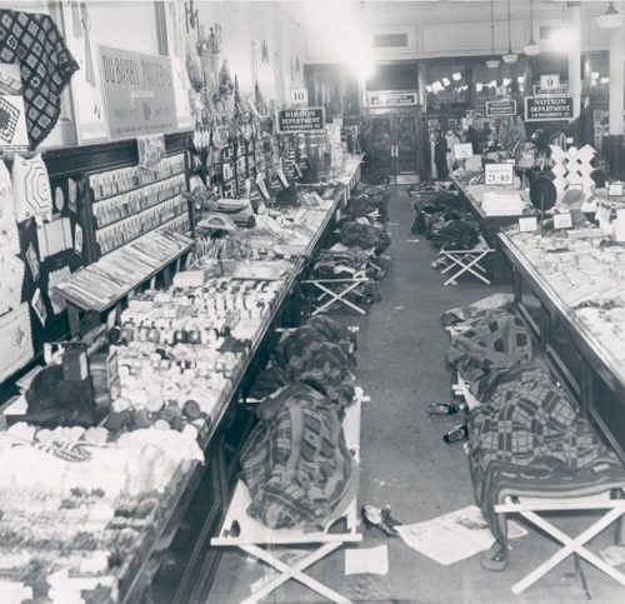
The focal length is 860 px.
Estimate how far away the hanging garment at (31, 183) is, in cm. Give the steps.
Endpoints: (34, 154), (42, 220)
True size ≈ 36.6 cm
Size in the image = √((42 − 34)² + (220 − 154)²) = 66 px
Distance = focal length × true size ÷ size in the image = 860 × 36.6 ÷ 66 = 476.9 cm
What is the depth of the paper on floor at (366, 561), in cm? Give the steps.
Endpoints: (344, 560), (388, 560)
True size ≈ 22.8 cm
Size in the image = 388 − 344 = 44 px
Distance = focal length × true size ÷ size in the image = 860 × 22.8 ÷ 44 = 445.6 cm
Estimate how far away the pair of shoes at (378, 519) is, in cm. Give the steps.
Endpoints: (362, 506), (399, 525)
True size ≈ 23.2 cm
Size in the image = √((399 − 362)² + (525 − 506)²) = 42 px
Distance = focal length × true size ÷ size in the image = 860 × 23.2 ÷ 42 = 475.0 cm
